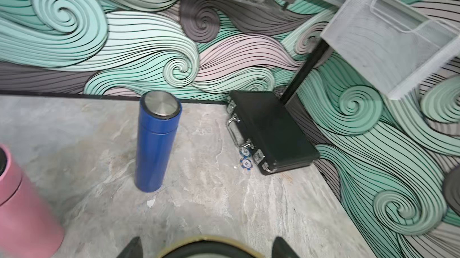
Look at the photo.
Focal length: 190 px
1. How wide is the steel lid at [160, 102], so I know how far to open the claw?
55 mm.
2. What distance separates the steel lid at [160, 102] from the camera?
289 mm.
